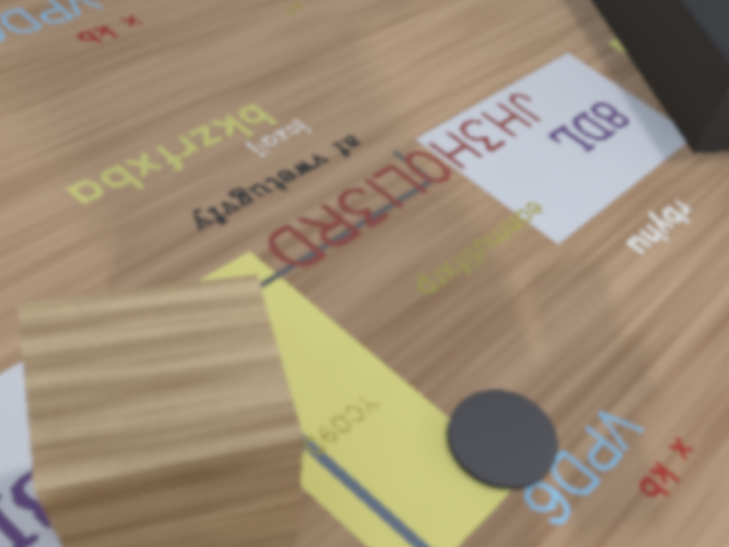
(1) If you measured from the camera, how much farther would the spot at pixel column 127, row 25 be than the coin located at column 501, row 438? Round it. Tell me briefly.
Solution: Approximately 3 inches.
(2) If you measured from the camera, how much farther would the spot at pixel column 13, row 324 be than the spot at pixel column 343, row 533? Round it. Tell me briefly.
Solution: Approximately 1 inch.
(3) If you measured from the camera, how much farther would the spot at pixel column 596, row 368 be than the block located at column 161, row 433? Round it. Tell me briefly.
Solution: Approximately 3 inches.
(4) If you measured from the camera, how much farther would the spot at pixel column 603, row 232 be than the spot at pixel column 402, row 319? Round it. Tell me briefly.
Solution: Approximately 1 inch.
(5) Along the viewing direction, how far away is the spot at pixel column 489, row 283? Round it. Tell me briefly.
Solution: 8 inches, roughly.
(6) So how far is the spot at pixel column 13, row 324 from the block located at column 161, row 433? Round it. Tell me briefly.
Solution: Around 3 inches, point to point.
